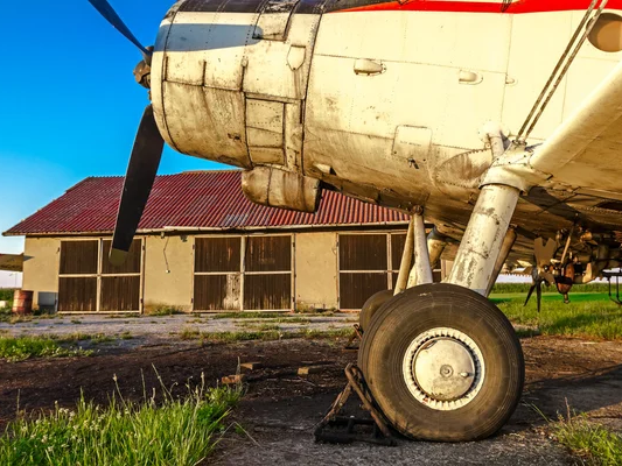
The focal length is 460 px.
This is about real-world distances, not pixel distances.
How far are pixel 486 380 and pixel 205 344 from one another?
4.83 m

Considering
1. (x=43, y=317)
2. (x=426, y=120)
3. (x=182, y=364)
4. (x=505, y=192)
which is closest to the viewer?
(x=505, y=192)

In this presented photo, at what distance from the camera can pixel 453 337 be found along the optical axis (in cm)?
240

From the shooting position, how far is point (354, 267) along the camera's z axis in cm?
1526

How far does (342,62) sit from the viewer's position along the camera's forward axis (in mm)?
3490

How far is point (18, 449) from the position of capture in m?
1.86

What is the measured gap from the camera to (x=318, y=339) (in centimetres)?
699

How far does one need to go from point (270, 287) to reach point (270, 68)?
12.6m

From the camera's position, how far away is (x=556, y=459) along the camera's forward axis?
1.90 metres

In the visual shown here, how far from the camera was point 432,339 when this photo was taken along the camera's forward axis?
241 cm

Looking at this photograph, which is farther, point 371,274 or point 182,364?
point 371,274

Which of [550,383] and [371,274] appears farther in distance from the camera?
[371,274]

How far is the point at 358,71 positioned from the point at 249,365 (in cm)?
279

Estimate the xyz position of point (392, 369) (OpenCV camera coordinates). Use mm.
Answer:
(428, 717, 2371)

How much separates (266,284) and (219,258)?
6.51ft

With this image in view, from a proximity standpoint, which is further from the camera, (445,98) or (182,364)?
(182,364)

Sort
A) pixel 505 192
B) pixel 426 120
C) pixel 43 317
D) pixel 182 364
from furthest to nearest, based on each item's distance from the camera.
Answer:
pixel 43 317 → pixel 182 364 → pixel 426 120 → pixel 505 192

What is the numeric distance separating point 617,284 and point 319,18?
6.83 m

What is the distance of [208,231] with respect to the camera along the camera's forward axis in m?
16.2

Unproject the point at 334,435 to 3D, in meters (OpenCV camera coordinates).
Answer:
(0.11, 0.97, 2.19)

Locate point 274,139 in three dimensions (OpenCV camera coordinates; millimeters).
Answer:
(-311, -810, 3939)

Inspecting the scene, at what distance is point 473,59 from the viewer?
10.6ft

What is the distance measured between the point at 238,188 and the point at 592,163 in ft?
58.8
